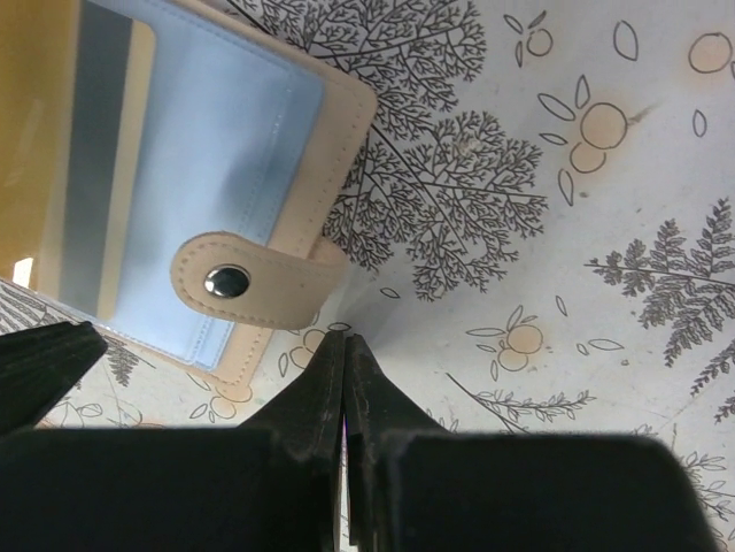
closer one? the point at (472,104) / the point at (711,431) the point at (472,104)
How far off is the point at (345,161) from whoever took this picture? Roughly is fine. approx. 124 mm
Which is further into the scene, the point at (63,281) or the point at (51,53)? the point at (63,281)
Work out how far the point at (230,209) is from the point at (51,53). Roughly is fine. approx. 57 mm
Say the depth of the point at (230,209). Roughly is fine. approx. 131 mm
